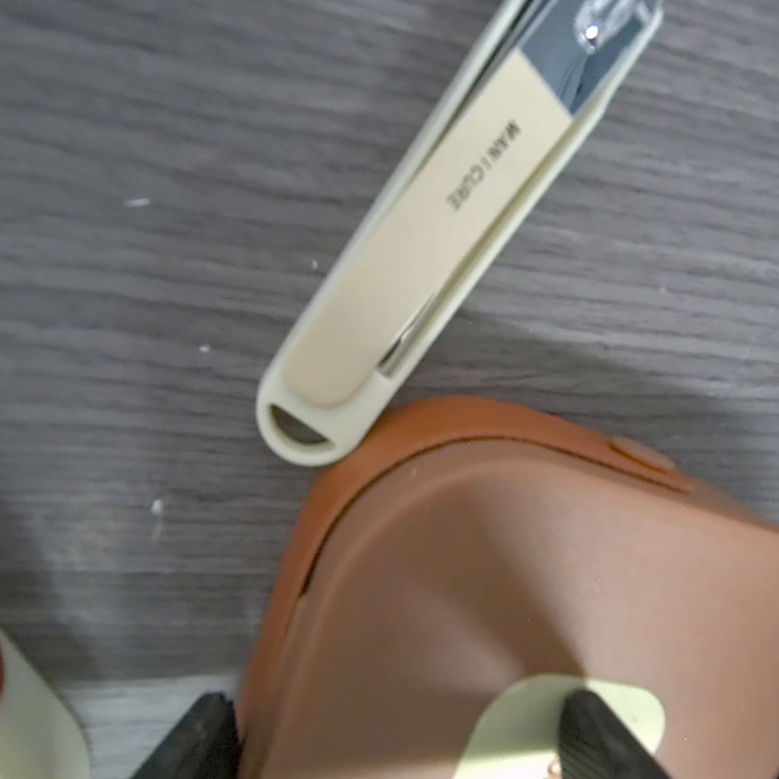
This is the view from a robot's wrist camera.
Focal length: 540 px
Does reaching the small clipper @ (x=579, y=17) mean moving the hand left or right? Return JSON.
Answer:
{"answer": "right"}
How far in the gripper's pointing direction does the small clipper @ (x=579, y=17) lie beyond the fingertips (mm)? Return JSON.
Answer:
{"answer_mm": 25}
